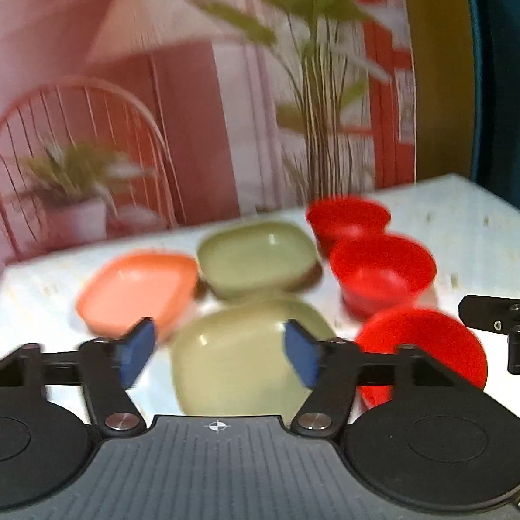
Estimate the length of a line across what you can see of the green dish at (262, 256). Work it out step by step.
Real span ≈ 15.1 cm
Edges: (200, 266), (316, 251)
Apparent span = √((316 - 200)² + (266 - 251)²) = 117 px
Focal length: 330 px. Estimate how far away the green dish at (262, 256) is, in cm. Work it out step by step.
Distance from the camera = focal length × real span / apparent span = 330 × 15.1 / 117 = 42.6 cm
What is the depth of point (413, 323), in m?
0.245
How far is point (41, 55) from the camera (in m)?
0.463
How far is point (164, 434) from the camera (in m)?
0.057
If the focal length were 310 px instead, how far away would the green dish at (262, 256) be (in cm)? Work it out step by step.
Distance from the camera = focal length × real span / apparent span = 310 × 15.1 / 117 = 40.0 cm
